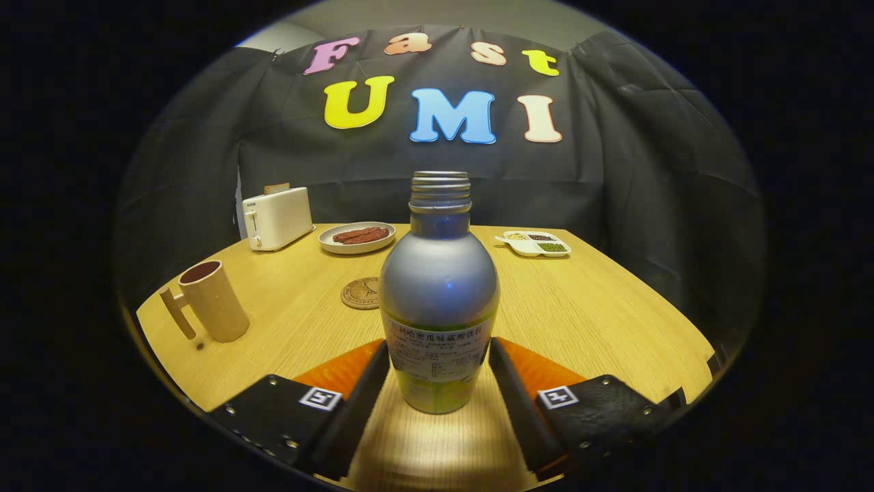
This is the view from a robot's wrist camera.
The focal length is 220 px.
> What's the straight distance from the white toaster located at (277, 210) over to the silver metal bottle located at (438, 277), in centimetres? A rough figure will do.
58 centimetres
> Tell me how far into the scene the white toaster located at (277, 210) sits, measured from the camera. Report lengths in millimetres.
455 millimetres
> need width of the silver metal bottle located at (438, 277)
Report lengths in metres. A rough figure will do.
0.06 metres
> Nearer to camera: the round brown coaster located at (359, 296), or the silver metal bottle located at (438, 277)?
The silver metal bottle
